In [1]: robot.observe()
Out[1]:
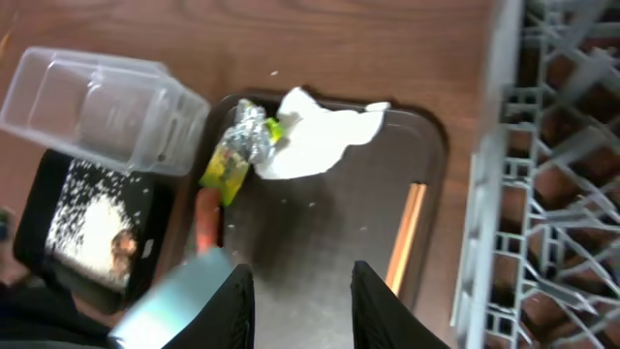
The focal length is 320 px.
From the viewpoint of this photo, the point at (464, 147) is 30.9 cm away.
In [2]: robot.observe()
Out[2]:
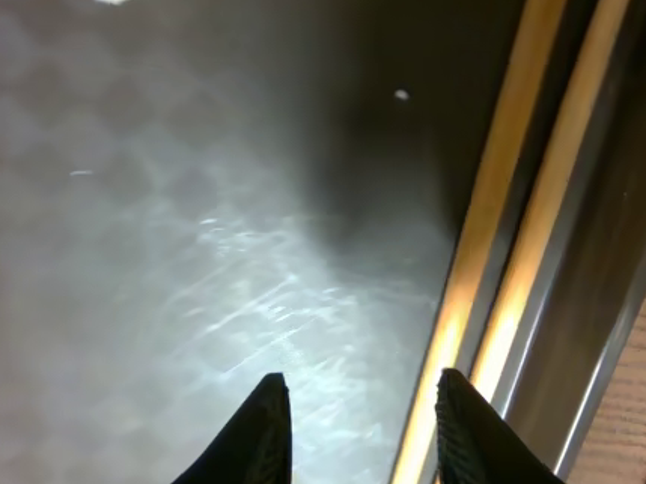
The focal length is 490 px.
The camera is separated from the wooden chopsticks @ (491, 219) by 11.6 cm.
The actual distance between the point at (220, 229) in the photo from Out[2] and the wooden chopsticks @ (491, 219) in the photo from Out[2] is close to 6.7 cm.
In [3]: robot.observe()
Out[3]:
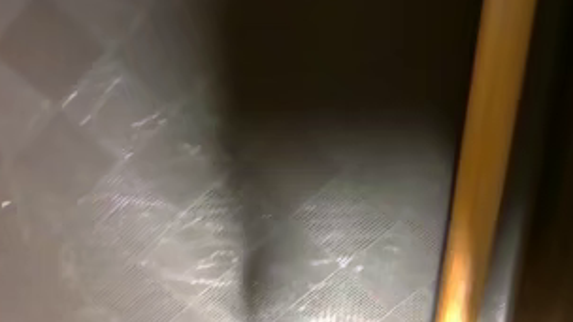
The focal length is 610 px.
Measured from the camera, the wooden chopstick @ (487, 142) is 9.0 cm away.
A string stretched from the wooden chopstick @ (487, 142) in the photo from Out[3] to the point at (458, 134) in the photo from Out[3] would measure 0.5 cm.
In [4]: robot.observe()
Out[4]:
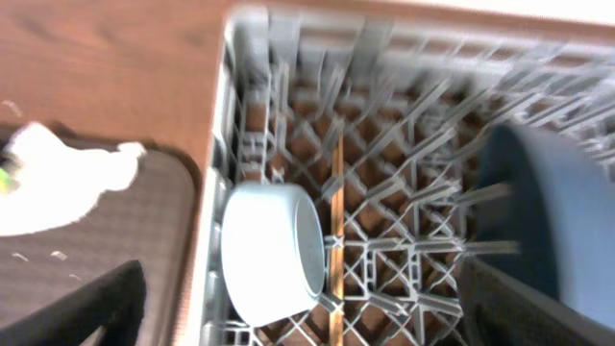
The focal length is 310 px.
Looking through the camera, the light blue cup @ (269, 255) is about 22.0 cm away.
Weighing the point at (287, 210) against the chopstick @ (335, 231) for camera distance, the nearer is the point at (287, 210).
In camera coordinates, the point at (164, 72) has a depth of 38.5 cm.
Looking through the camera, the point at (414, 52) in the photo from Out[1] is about 34.7 cm away.
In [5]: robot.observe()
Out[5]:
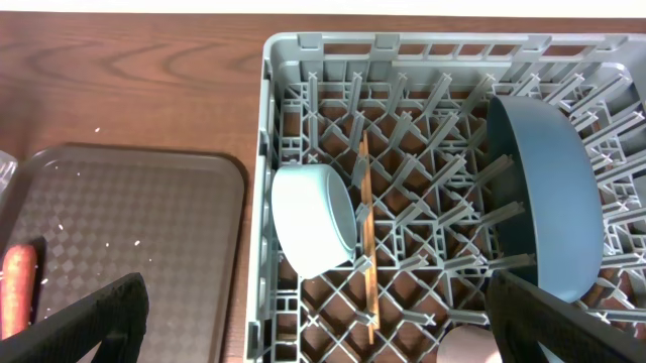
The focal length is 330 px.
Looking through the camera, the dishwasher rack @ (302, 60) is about 43.0 cm away.
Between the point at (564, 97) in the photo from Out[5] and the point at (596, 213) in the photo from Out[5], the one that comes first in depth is the point at (596, 213) in the photo from Out[5].
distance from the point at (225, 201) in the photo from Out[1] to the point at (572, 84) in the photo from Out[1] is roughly 36.2 cm
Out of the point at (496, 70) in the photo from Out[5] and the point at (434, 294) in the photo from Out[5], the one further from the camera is the point at (496, 70) in the photo from Out[5].
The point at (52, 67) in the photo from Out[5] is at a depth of 49.6 cm.
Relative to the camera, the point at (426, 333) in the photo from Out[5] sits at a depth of 36.2 cm.
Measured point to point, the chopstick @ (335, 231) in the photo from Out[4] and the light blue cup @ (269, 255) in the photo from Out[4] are 11.5 cm apart.
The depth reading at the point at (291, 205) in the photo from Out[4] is 23.6 cm.
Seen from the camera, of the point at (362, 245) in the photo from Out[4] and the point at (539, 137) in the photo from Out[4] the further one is the point at (362, 245) in the photo from Out[4].
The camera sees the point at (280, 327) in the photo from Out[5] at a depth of 36.7 cm.
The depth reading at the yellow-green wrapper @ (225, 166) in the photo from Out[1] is 39.6 cm.
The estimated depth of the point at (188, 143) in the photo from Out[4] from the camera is 36.4 cm.
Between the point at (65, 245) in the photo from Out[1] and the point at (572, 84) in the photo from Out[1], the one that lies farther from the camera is the point at (65, 245) in the photo from Out[1].
